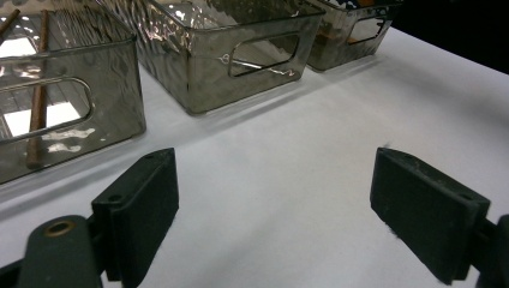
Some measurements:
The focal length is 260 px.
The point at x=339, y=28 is 56 millimeters above the work surface.
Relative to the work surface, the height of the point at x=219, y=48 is 62 millimeters.
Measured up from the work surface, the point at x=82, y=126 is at 28 millimeters.
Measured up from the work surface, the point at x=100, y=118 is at 29 millimeters.
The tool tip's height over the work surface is 69 millimeters.
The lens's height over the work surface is 151 millimeters.
